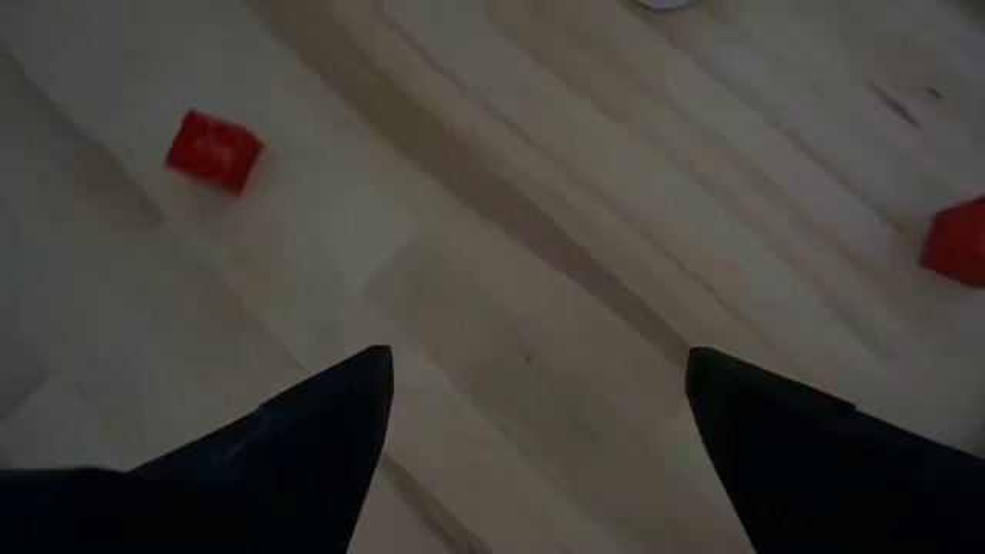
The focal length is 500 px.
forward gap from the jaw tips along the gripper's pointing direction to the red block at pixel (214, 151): 6.1 inches
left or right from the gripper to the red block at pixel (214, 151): left
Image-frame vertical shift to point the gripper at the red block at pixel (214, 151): up
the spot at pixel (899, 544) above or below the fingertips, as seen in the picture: below
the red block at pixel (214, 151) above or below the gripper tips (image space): above
